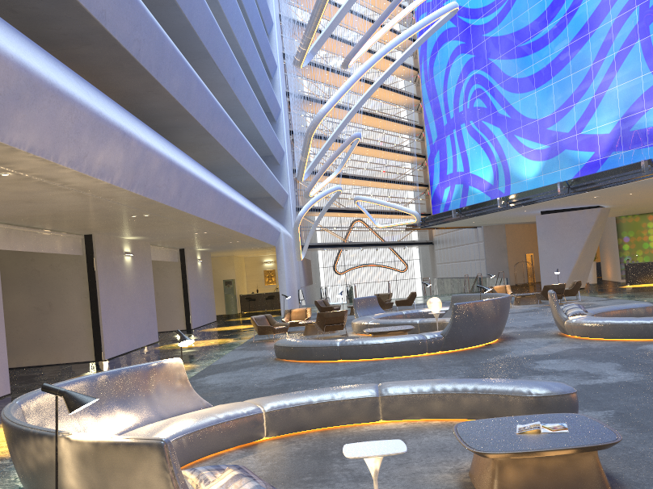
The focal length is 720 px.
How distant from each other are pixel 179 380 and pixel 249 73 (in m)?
28.7

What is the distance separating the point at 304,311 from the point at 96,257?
23.7 feet

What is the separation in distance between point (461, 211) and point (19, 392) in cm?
2737

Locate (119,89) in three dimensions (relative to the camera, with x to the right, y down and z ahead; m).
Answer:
(-5.06, -3.77, 17.76)

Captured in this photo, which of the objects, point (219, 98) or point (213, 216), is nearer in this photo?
point (213, 216)

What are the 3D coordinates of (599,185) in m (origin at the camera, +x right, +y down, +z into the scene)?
(10.13, -2.17, 26.54)

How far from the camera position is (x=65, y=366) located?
18.6m

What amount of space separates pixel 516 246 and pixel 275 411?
44.6 meters

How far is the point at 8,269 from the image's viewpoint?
19.5m

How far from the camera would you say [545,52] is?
32.1 meters

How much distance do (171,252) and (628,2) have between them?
20.0 metres

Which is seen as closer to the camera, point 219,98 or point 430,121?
point 219,98

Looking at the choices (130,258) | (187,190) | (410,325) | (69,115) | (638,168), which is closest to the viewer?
(69,115)

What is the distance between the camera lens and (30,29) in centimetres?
1339

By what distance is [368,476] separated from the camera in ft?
20.0

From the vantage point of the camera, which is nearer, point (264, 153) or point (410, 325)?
point (410, 325)

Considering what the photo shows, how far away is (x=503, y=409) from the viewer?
751cm

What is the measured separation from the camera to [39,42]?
1408cm

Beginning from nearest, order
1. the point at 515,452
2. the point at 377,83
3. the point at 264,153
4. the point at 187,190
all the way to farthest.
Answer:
the point at 515,452 → the point at 187,190 → the point at 377,83 → the point at 264,153

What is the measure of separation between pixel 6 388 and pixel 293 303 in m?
25.7

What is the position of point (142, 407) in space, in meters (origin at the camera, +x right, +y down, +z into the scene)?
(-1.91, 1.70, 7.41)

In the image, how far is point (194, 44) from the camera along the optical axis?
73.3 ft

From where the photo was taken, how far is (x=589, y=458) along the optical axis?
519 cm
